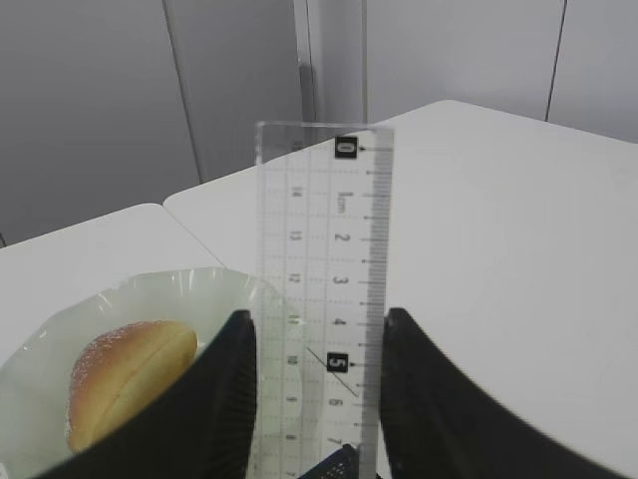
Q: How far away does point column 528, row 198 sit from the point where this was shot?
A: 61.7 cm
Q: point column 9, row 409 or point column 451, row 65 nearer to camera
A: point column 9, row 409
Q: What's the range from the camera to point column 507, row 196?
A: 62.7 cm
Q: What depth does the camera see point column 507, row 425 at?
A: 7.2 cm
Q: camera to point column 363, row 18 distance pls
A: 113.8 cm
